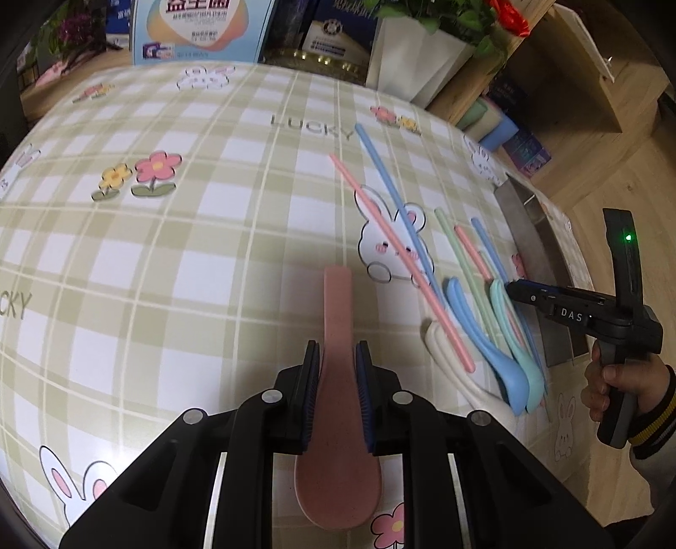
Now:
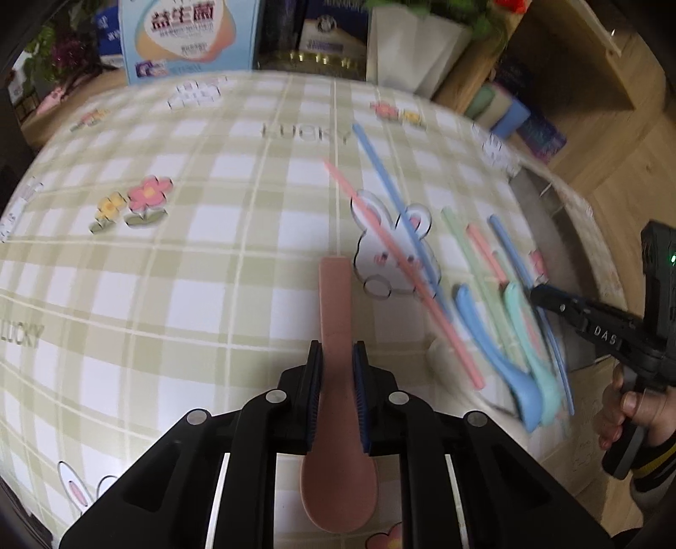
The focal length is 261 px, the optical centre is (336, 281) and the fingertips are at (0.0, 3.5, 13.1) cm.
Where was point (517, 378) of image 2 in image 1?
[504, 365]
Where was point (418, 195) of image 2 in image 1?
[413, 194]
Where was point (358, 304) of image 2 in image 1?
[360, 290]
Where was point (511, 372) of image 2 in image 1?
[497, 360]
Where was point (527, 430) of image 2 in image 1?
[514, 413]
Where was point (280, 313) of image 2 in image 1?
[289, 289]
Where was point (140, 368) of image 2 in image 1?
[141, 340]
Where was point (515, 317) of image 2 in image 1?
[500, 311]
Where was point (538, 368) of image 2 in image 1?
[521, 358]
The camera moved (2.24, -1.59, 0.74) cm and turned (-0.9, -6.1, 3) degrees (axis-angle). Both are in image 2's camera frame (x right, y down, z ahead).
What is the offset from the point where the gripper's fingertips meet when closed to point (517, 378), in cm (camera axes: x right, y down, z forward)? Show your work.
Same point in image 1: (504, 365)
Lens distortion: too large to triangulate
Depth by eye ≈ 15.5 cm
Right of the camera ≈ 14.1 cm
Down from the camera ≈ 7.5 cm
From the fingertips = (right, down, depth) - fingertips = (14.1, 7.5, 15.5) - (0.0, 3.5, 13.1) = (14.1, 4.0, 2.4) cm
If I closed now, would that point be between the fingertips? no
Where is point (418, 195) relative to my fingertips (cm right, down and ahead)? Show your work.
Same point in image 1: (413, 194)
Lens distortion: small
With the camera's turn undone = (413, 194) rotated by (0.9, 6.1, -3) degrees = (440, 181)
Disparity in x = 440 - 418 = 22 px
Pixels from centre = 440 - 336 = 104 px
Depth = (focal length * move right - pixels from centre * move ahead) / disparity = (261 * 2.24 - 104 * 0.74) / 22 = (584.64 - 76.96) / 22 = 507.68 / 22 = 23.1 cm
Right of the camera ≈ 7.9 cm
Down from the camera ≈ -8.2 cm
From the fingertips = (right, down, depth) - fingertips = (7.9, -8.2, 23.1) - (0.0, 3.5, 13.1) = (7.9, -11.7, 10.0) cm
If I closed now, would that point be between the fingertips? no
